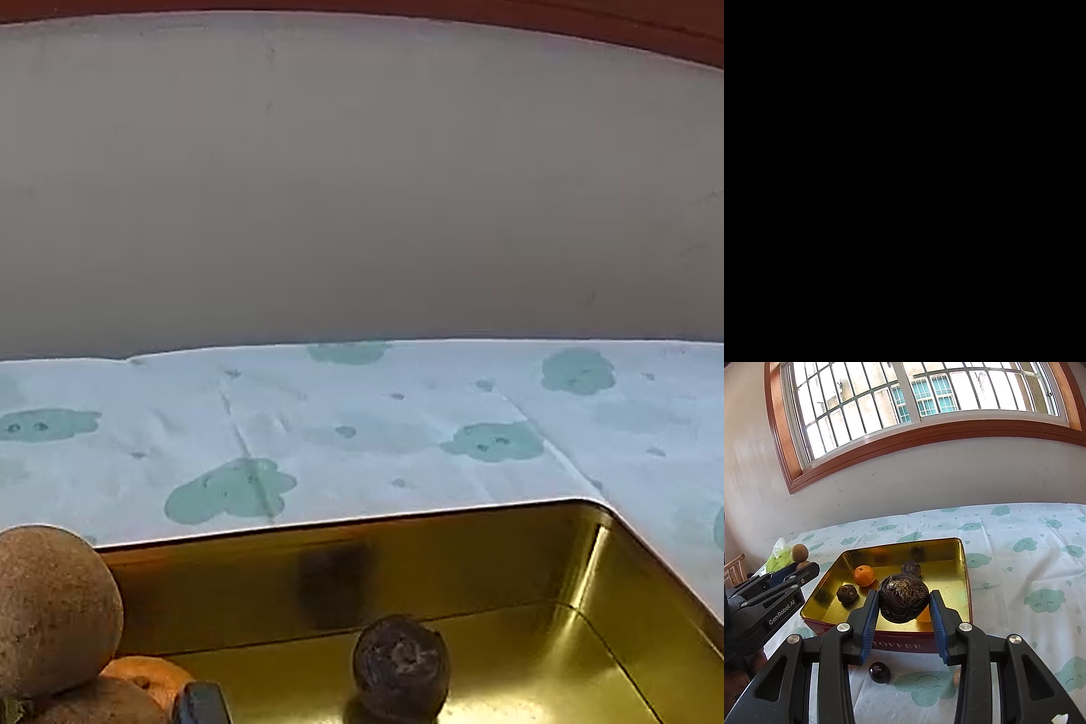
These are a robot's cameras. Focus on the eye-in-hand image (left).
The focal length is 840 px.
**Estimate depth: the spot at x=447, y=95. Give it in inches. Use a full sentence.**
Measured from the camera, the spot at x=447, y=95 is 25.3 inches away.

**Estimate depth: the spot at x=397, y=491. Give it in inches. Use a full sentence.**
Measured from the camera, the spot at x=397, y=491 is 15.9 inches away.

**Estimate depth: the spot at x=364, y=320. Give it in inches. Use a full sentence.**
Measured from the camera, the spot at x=364, y=320 is 27.1 inches away.

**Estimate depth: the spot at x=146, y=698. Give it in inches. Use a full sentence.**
Measured from the camera, the spot at x=146, y=698 is 4.2 inches away.

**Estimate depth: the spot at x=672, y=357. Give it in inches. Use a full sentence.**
Measured from the camera, the spot at x=672, y=357 is 24.2 inches away.

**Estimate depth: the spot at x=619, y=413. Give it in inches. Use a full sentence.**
Measured from the camera, the spot at x=619, y=413 is 20.1 inches away.

